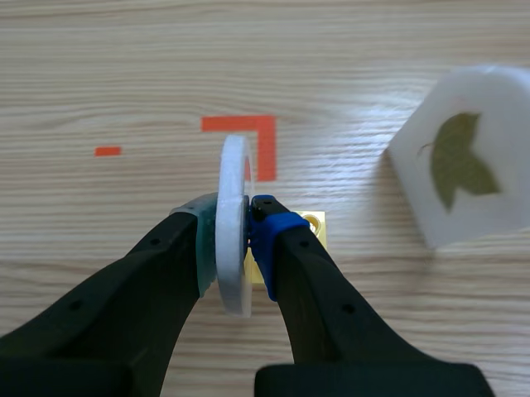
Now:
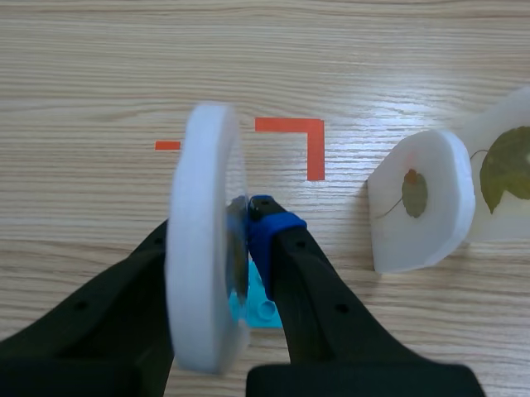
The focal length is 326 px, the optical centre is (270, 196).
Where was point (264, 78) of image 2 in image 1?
[211, 76]
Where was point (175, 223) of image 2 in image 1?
moved
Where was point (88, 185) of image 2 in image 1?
[22, 197]
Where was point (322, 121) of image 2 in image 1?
[274, 118]
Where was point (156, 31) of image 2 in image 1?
[99, 33]
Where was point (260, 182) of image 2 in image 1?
[206, 186]
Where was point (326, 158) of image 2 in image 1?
[278, 156]
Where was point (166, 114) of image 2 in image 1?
[106, 119]
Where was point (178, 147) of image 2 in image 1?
[119, 152]
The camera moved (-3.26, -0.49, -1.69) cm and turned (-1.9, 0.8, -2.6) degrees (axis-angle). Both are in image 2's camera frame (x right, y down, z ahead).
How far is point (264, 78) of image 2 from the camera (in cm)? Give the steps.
Match in image 1: (211, 76)
Lens distortion: small
Without the rotation = (211, 76) rotated by (1.9, -0.8, 2.6) degrees = (211, 61)
Shift in x = 211 − 264 = -53 px
Pixels from centre = 211 − 270 = -59 px
Depth = (focal length × move right − pixels from centre × move ahead) ÷ shift = (326 × (-3.26) − (-59) × (-1.69)) ÷ (-53) = (-1062.76 − 99.71) ÷ (-53) = -1162.47 ÷ (-53) = 21.9 cm
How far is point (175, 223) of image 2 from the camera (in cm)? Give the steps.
Match in image 1: it moved, so can't triangulate
Depth ≈ 6.7 cm
